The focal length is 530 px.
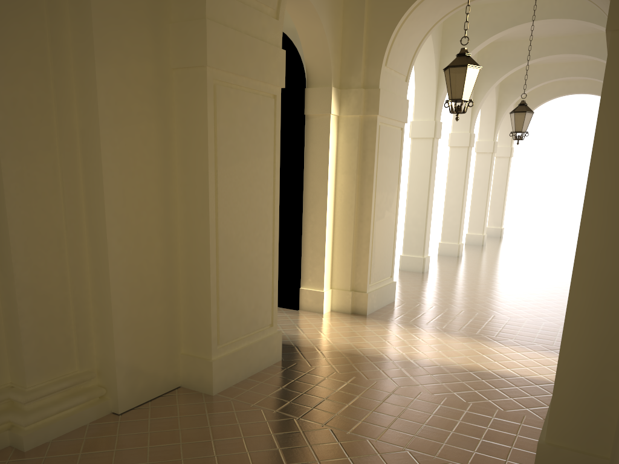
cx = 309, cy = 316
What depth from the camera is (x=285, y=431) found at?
541cm

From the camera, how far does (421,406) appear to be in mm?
6116

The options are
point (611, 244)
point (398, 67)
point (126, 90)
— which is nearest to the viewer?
point (611, 244)

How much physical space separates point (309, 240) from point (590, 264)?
6308mm

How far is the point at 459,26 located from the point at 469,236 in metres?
9.61

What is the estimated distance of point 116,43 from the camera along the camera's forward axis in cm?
492

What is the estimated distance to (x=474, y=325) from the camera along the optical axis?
31.3ft

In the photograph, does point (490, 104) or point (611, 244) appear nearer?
point (611, 244)

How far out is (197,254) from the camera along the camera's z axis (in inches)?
234

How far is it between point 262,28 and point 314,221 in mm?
4065

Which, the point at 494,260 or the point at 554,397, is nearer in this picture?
the point at 554,397

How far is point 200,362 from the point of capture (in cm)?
620

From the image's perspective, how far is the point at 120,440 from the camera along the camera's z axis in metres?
5.13

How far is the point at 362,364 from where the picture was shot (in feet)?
24.4

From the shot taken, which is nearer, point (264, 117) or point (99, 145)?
point (99, 145)

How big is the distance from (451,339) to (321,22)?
18.1ft

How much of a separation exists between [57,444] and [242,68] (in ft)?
14.2

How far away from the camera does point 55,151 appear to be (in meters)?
4.92

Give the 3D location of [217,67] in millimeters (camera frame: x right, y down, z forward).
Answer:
(-942, -2564, 5447)

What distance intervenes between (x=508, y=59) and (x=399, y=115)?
847 cm

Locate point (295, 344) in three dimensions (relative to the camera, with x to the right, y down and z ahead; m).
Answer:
(-0.21, 0.44, 8.17)

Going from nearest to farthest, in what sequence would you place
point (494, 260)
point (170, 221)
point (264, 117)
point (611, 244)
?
1. point (611, 244)
2. point (170, 221)
3. point (264, 117)
4. point (494, 260)

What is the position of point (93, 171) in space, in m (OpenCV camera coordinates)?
(-2.06, -1.39, 5.06)
